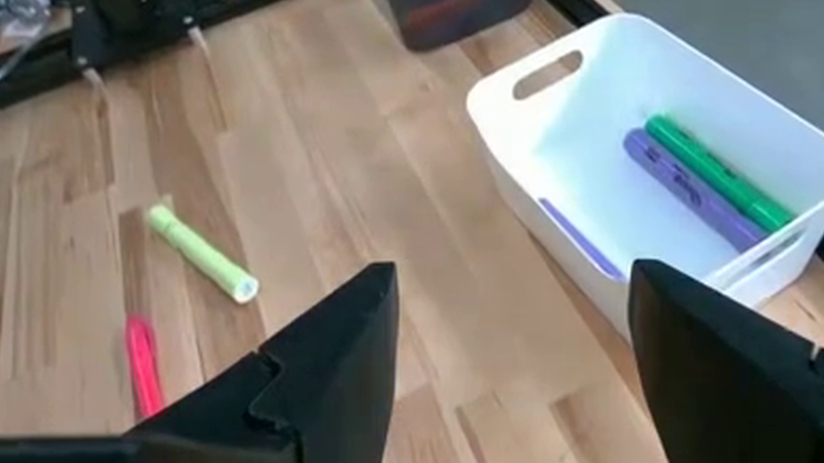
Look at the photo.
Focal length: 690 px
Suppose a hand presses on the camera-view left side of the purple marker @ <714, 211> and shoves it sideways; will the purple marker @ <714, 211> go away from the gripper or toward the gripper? Away from the gripper
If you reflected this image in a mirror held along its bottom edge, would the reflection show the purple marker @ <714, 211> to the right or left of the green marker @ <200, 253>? Right
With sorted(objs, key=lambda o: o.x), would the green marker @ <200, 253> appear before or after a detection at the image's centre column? Before
